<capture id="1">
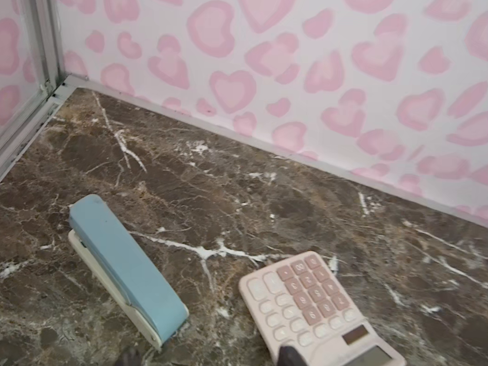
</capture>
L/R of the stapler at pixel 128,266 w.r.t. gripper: Left.
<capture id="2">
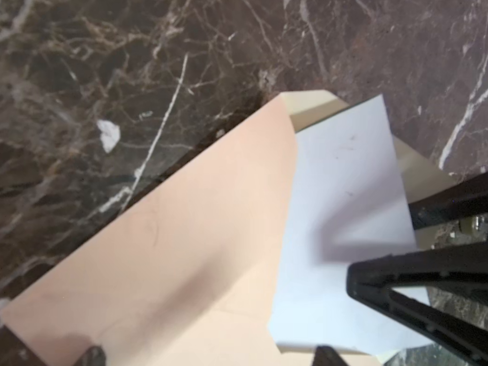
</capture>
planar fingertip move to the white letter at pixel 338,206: Right: 2.3 in, then up: 0.7 in.
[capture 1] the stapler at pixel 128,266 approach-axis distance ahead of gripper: 6.6 in.
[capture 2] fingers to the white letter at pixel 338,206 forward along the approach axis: 2.2 in.
